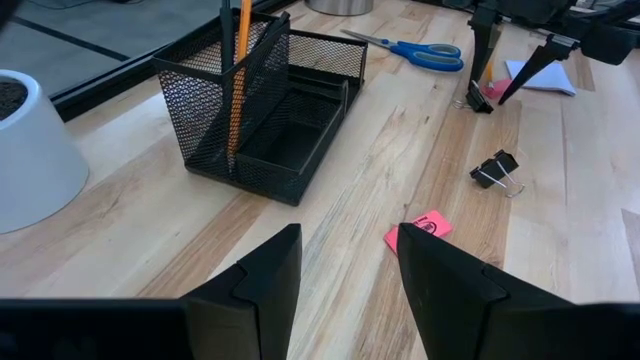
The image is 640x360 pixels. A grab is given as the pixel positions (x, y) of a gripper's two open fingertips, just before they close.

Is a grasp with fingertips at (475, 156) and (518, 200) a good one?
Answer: Yes

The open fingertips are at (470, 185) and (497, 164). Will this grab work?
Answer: Yes

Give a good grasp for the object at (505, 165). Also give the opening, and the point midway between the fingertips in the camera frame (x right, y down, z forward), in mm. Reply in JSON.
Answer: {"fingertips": [[472, 161], [513, 193]], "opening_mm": 45, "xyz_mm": [149, -6, 282]}

